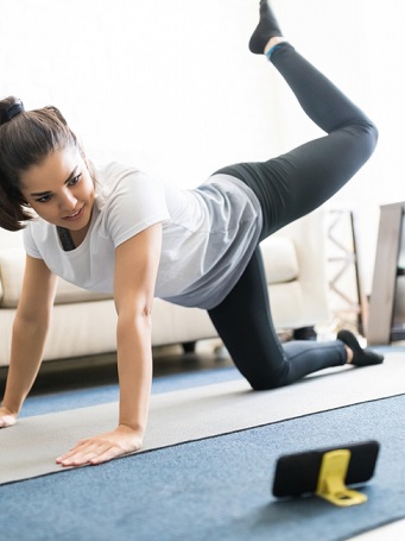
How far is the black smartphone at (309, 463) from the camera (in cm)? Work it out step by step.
Edge pixels: (273, 479), (378, 460)
Real size parallel to the image plane ≈ 13.6 cm
Size in the image = √((378 - 273)² + (479 - 460)²) = 107 px
Focal length ≈ 750 px
Distance from the camera = focal length · real size / size in the image = 750 · 13.6 / 107 = 95.3 cm
